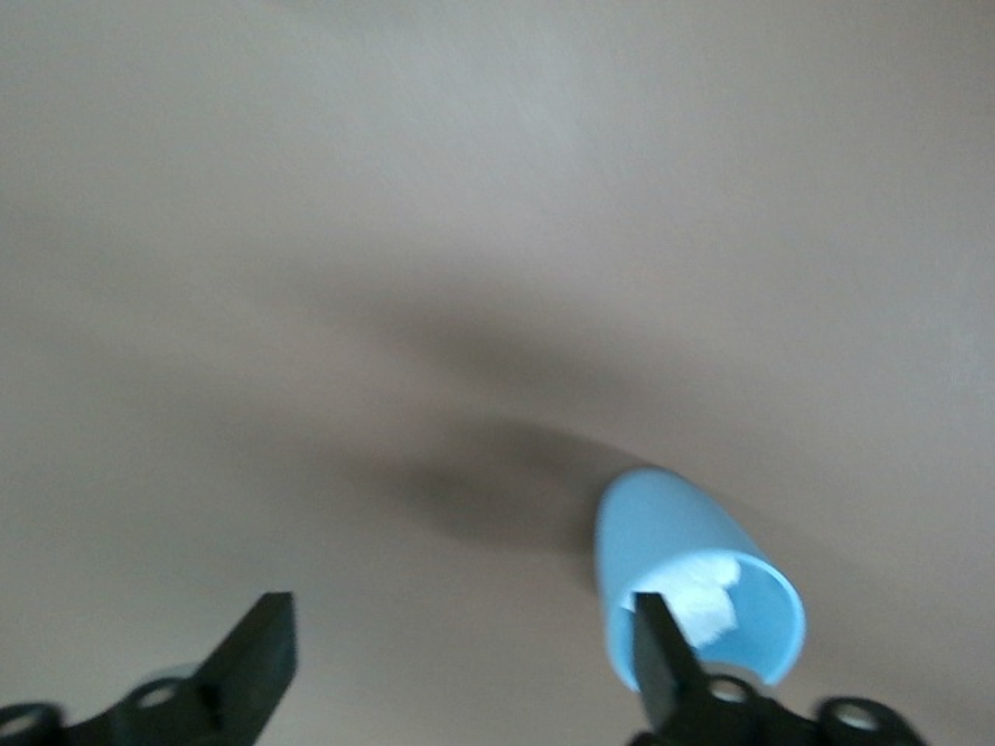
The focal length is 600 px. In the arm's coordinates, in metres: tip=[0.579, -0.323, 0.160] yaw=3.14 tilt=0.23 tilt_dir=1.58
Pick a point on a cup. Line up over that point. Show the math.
Cup: at (661, 527)
Where the gripper would land: (480, 398)
Offset right in the picture ≈ 0.080 m
Offset up in the picture ≈ -0.037 m
Picture right, in the arm's axes = (cos(yaw), sin(yaw)) = (cos(3.14), sin(3.14)) = (-1.000, 0.002)
Picture up, in the arm's axes = (-sin(yaw), cos(yaw)) = (-0.002, -1.000)
Move = offset right × picture right + offset up × picture up = 0.080 × (-1.000, 0.002) + (-0.037) × (-0.002, -1.000) = (-0.080, 0.037) m
Target = tip + move = (0.579, -0.323) + (-0.080, 0.037) = (0.499, -0.286) m
Length of the move = √((-0.080)² + 0.037²) = 0.088 m
Lined up to begin with (within 0.02 m)? 0.088 ≥ 0.02, so no
